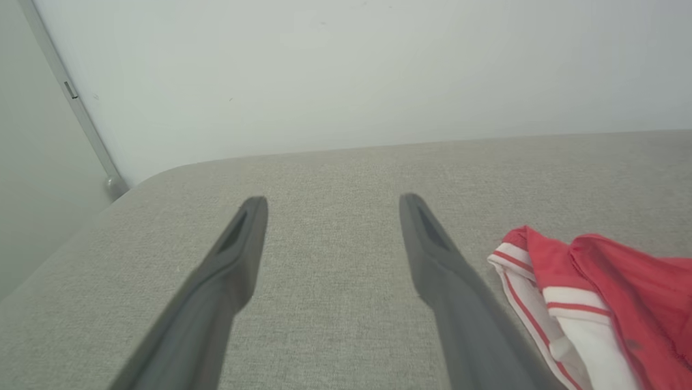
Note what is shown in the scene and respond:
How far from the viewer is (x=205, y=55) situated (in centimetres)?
63.3

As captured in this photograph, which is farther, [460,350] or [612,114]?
[612,114]

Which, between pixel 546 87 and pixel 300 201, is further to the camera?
pixel 546 87

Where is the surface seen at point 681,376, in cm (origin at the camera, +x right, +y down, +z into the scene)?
(15.8, 8.6, 14.8)

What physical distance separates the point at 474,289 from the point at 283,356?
0.187 m

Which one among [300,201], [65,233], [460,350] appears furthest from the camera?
[65,233]

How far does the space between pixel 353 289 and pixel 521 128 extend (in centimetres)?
54.4

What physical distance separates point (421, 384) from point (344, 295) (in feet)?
0.267

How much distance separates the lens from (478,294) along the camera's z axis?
0.229ft

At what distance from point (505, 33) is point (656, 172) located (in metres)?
0.337

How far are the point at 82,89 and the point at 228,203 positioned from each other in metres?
0.589

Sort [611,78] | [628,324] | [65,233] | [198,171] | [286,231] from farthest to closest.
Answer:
1. [65,233]
2. [611,78]
3. [198,171]
4. [286,231]
5. [628,324]

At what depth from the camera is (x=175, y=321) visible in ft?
0.219

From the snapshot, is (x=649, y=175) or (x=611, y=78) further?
(x=611, y=78)

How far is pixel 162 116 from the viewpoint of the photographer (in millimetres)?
719

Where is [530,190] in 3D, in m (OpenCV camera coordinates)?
(0.188, -0.005, 0.334)

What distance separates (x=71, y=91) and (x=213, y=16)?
382mm

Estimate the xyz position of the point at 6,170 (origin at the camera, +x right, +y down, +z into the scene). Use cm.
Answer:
(-60.6, -4.3, 57.2)

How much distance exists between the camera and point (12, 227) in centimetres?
58.3

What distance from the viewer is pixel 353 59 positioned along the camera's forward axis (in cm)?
60.4

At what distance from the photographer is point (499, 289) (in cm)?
24.1

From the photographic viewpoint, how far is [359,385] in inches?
7.98

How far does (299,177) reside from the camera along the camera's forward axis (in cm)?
43.1
